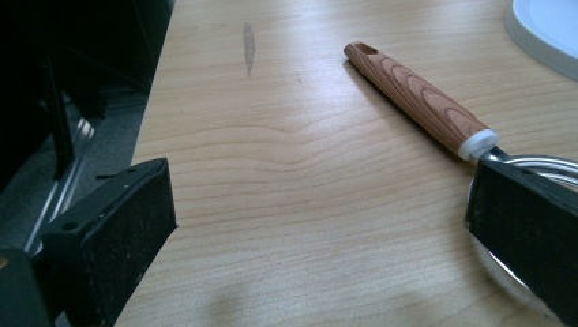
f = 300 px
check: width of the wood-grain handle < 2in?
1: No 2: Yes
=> 2
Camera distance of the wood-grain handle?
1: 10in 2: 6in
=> 2
